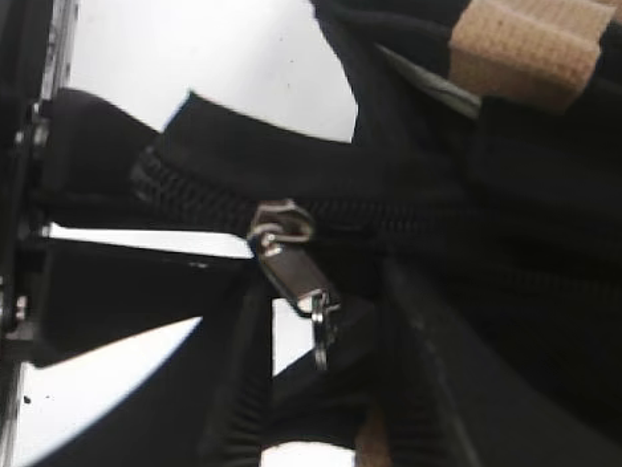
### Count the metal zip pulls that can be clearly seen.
There is one metal zip pull.

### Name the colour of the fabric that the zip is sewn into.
Black

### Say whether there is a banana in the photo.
No, there isn't.

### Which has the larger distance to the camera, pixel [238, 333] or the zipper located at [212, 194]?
The zipper located at [212, 194]

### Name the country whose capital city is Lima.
Peru

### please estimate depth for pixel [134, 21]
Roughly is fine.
36 cm

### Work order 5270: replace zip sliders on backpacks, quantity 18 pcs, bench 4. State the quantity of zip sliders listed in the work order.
18 pcs

